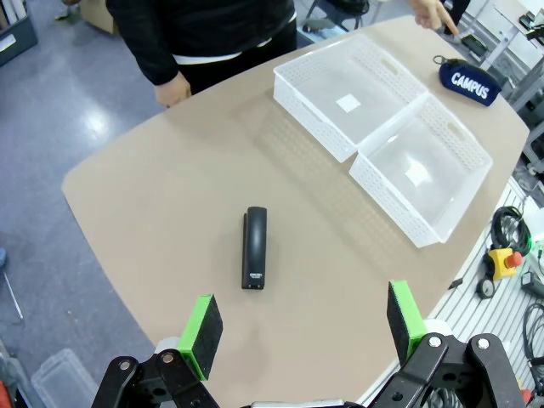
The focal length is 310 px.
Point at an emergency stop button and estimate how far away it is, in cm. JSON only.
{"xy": [502, 257], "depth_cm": 64.7}
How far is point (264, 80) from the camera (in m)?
0.613
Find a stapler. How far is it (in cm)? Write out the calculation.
Pixel: (254, 247)
Edge pixels: (253, 289), (255, 207)
Size in the image = √((255 − 253)² + (289 − 207)²) = 82 px
Real size ≈ 11.7 cm
Depth = focal length × real size / size in the image = 310 × 11.7 / 82 = 44.2 cm
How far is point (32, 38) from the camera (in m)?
1.669
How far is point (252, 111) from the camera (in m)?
0.575
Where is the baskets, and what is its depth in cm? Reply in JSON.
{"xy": [383, 132], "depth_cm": 53.7}
